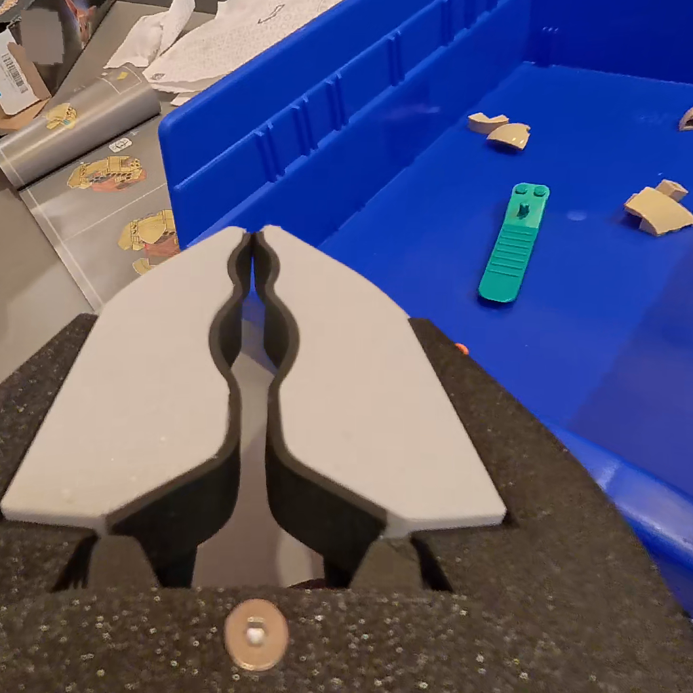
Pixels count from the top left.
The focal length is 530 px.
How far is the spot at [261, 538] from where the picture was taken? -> 7.6 in
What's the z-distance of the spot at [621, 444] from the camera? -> 7.9 in
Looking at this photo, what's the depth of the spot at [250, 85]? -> 7.8 in
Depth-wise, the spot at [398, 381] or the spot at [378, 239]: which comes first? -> the spot at [398, 381]
